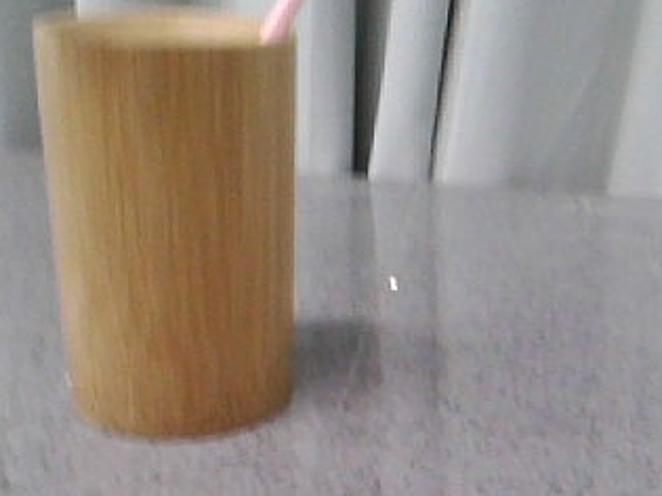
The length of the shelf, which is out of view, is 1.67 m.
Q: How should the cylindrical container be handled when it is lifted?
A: Grip its sides gently, keeping it upright.
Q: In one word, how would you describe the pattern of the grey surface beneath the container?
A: Speckled
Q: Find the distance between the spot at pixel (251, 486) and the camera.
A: 31.9 cm.
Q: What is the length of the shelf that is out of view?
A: The shelf is 1.67 m long.
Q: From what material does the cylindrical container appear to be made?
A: The cylindrical container appears to be made of bamboo or wood.
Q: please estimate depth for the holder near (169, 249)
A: 32.3 cm.
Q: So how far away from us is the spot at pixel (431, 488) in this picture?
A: 32.0 cm.
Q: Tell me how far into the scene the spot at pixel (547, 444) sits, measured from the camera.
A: 34.8 cm.
